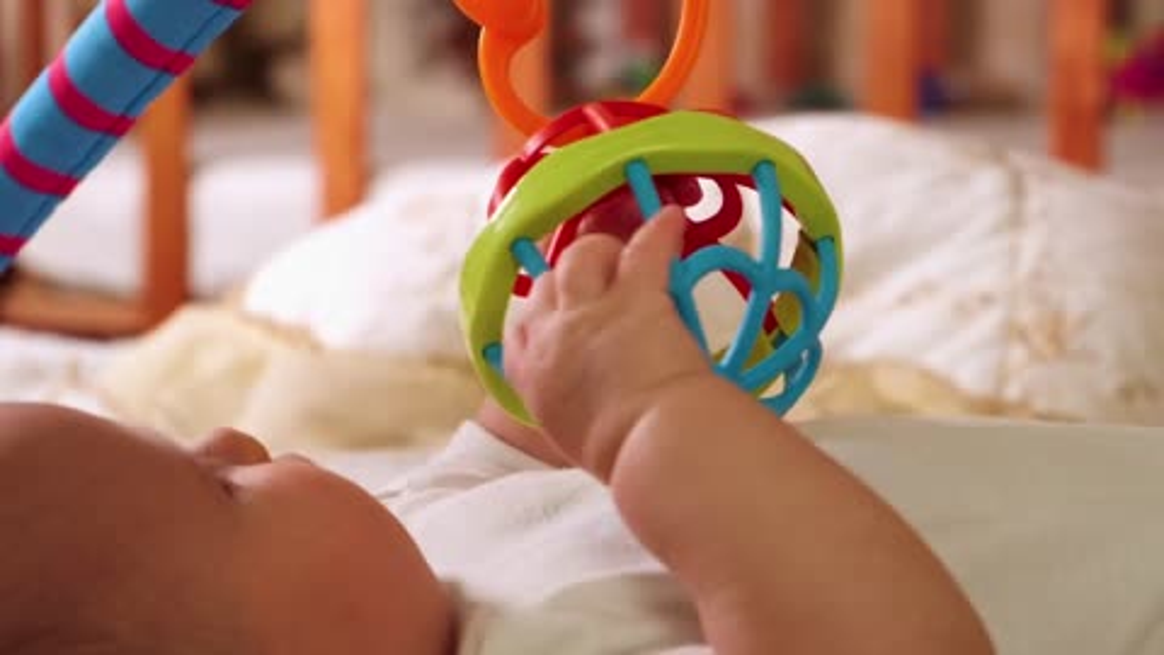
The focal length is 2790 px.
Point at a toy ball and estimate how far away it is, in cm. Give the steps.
Position in the image: (651, 180)
Opposite edges: (495, 209), (840, 263)
Apparent size = √((840 − 495)² + (263 − 209)²) = 349 px
Physical size ≈ 10.0 cm
Distance from the camera = focal length × physical size ÷ apparent size = 2790 × 10.0 ÷ 349 = 79.9 cm
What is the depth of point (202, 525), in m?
0.81
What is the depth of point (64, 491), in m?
0.80
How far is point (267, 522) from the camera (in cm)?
82.9
